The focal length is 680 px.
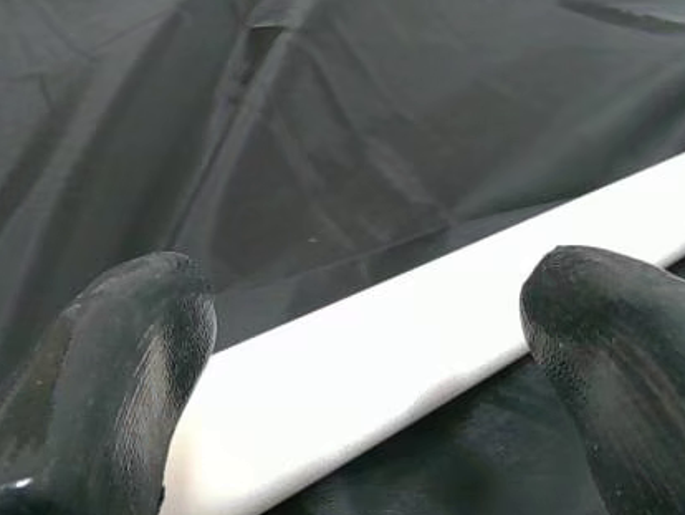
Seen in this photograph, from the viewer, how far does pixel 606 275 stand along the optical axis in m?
0.09

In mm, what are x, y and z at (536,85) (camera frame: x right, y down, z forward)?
(79, -70, 276)

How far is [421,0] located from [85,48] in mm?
157

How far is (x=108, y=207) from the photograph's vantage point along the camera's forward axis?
0.684 feet

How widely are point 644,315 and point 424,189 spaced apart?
150 millimetres

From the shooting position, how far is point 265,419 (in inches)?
5.02

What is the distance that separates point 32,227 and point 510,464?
15.0cm

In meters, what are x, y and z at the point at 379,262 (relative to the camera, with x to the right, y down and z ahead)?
(0.011, 0.001, 0.195)

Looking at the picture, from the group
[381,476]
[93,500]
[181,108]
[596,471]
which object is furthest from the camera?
[181,108]

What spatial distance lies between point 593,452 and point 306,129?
0.18 m

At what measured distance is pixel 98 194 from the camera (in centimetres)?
21.3

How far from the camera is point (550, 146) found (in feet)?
0.80

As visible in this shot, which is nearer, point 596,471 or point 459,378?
point 596,471

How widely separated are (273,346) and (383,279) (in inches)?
2.28

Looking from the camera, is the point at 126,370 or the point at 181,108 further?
the point at 181,108

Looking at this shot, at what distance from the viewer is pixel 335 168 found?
233 millimetres

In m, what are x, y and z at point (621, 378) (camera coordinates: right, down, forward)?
(0.032, 0.014, 0.078)

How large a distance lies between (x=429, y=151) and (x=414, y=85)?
0.05 m

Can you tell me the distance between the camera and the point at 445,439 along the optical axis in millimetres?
142

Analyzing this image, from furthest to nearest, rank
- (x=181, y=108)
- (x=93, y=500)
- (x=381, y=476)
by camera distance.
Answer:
(x=181, y=108) > (x=381, y=476) > (x=93, y=500)

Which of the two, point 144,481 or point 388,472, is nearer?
point 144,481

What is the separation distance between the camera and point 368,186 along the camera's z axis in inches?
8.85

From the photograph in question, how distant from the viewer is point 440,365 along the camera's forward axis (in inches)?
5.56
